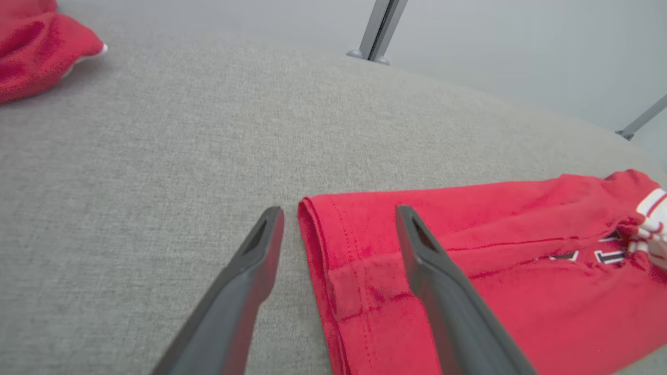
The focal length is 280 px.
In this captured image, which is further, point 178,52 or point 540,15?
point 540,15

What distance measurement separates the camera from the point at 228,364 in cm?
6.1

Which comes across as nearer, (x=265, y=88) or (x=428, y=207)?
(x=428, y=207)

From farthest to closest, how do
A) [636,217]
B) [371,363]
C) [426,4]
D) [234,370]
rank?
[426,4], [636,217], [371,363], [234,370]

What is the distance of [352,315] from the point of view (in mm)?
139

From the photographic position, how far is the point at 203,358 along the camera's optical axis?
5.8 centimetres

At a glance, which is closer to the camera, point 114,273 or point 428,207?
point 114,273

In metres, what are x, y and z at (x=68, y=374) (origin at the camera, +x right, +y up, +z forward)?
(-0.103, -0.073, 0.106)

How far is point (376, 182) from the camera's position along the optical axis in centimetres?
20.9

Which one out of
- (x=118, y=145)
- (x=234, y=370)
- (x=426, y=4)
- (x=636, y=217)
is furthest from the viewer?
(x=426, y=4)

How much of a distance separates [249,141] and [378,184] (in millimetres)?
98

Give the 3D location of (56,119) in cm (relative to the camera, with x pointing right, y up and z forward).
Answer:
(-17.3, 4.2, 17.7)

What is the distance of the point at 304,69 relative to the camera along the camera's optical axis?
11.76 inches

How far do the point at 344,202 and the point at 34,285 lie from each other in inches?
5.85

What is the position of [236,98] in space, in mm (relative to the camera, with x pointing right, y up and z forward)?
(-78, 72, 235)

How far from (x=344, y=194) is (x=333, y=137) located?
71 millimetres

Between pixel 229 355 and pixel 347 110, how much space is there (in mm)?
231

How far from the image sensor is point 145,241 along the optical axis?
143 millimetres

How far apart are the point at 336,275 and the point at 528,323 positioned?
0.126m

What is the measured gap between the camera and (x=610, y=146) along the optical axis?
1.376 feet

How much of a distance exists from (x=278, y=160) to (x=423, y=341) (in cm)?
14.2

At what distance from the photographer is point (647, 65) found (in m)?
0.756

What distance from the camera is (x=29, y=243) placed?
0.425ft
